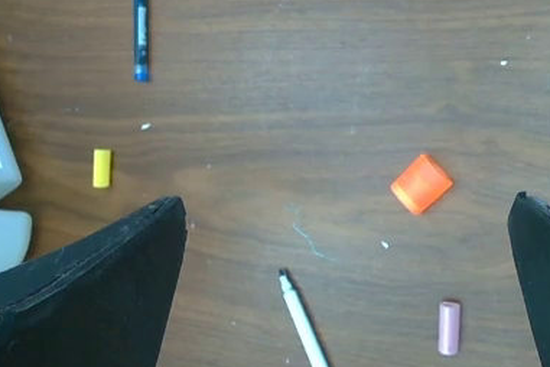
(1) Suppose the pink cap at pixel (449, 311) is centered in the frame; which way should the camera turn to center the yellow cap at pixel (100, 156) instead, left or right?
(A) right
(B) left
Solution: (B) left
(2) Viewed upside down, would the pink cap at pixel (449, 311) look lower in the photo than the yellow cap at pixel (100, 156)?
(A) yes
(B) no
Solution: (B) no
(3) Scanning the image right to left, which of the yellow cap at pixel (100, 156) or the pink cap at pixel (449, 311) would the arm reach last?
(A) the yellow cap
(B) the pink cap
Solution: (A) the yellow cap
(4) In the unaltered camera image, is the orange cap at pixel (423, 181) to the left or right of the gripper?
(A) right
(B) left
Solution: (A) right
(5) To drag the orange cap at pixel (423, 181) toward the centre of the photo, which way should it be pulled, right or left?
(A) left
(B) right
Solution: (A) left
